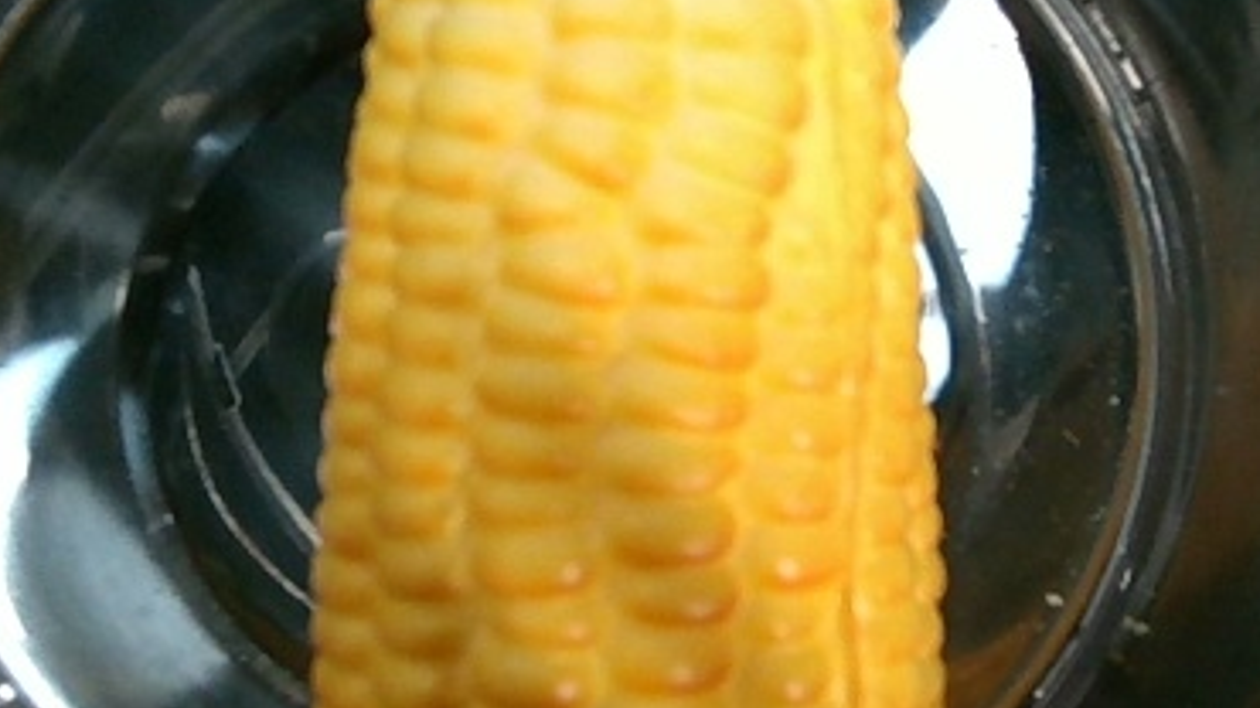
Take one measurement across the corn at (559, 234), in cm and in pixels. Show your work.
Real size ≈ 4.4 cm
Endpoints: (345, 234), (917, 234)
Size in pixels = 917 − 345 = 572 px
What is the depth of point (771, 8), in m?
0.094
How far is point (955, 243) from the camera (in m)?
0.209
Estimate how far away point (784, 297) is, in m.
0.095
